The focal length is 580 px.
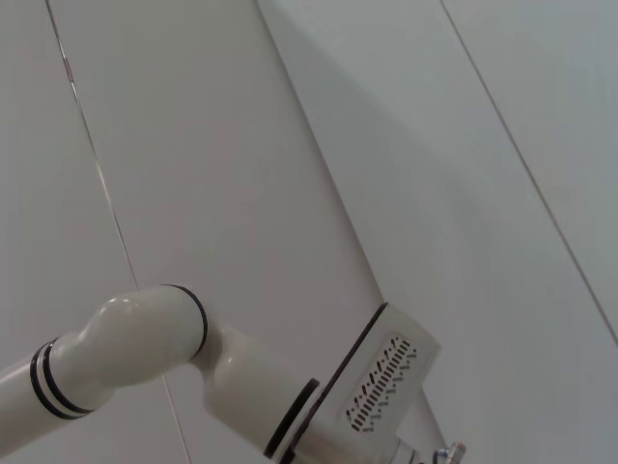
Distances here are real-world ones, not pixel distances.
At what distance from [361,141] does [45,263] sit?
0.46m

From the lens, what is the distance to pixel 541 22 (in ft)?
1.80

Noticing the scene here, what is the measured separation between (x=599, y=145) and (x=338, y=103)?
0.38 metres

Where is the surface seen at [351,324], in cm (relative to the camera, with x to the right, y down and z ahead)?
(5.2, 12.9, 82.9)

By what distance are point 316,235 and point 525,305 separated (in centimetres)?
32.9

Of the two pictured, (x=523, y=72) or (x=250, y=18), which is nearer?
(x=523, y=72)

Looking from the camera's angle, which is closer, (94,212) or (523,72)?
(523,72)

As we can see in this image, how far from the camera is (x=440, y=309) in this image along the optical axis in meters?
0.72

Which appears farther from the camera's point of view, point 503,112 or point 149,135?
point 149,135

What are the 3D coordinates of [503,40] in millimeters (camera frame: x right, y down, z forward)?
(187, -192, 586)

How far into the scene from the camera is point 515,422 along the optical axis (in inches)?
25.87

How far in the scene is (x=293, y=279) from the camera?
0.84m

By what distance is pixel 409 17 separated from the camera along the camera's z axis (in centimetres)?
68.4

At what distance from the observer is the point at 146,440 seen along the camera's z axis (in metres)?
0.76

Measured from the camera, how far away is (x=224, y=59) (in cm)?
90.1

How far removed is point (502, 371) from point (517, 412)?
0.149ft

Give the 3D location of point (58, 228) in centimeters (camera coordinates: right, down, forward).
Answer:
(-35.2, -0.7, 80.8)

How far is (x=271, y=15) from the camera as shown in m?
0.93

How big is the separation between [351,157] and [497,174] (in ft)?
0.80

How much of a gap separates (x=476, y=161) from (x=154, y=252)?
1.490ft

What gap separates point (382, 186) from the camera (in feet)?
2.53
